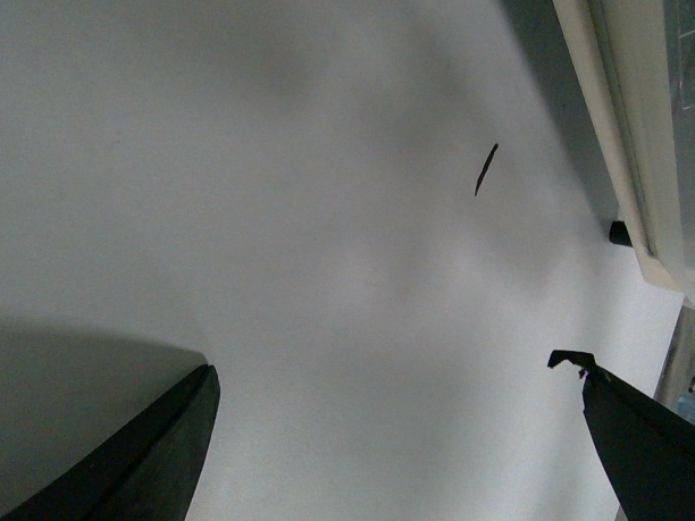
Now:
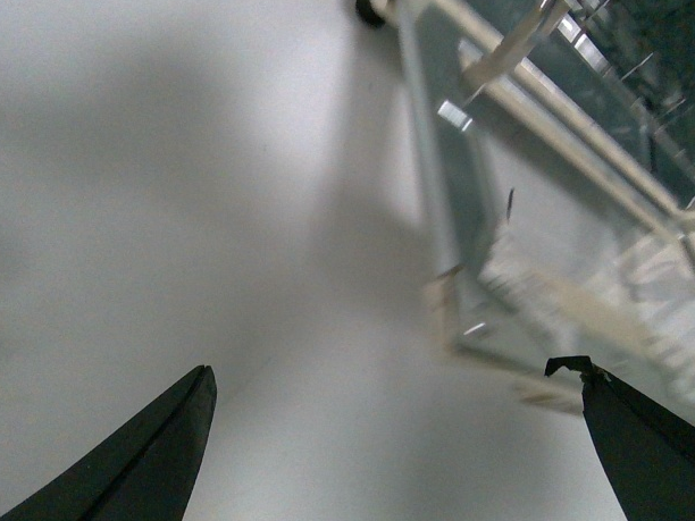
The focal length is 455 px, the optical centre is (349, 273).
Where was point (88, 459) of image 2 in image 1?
on the gripper
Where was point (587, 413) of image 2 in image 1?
on the gripper
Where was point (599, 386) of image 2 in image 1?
on the gripper
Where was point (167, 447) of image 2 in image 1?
on the gripper
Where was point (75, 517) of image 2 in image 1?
on the gripper
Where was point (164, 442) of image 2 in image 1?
on the gripper
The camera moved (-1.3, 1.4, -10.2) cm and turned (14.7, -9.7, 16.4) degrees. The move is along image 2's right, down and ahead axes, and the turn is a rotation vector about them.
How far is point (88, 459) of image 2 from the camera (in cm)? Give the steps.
In image 1: it moves with the camera, so can't triangulate
Depth by eye ≈ 7.1 cm
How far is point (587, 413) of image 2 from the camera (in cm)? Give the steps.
In image 1: it moves with the camera, so can't triangulate
Depth by eye ≈ 9.9 cm
